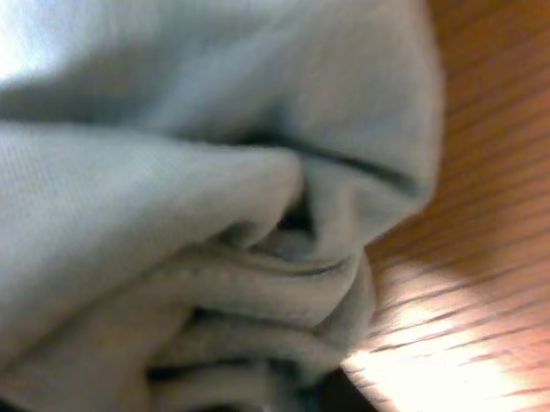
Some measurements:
(1) From the jaws, how far left or right is the cloth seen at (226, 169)?
Solution: 0.8 centimetres to the left
(2) Is it an upward or downward move in the gripper's image to point at the cloth?
Solution: up
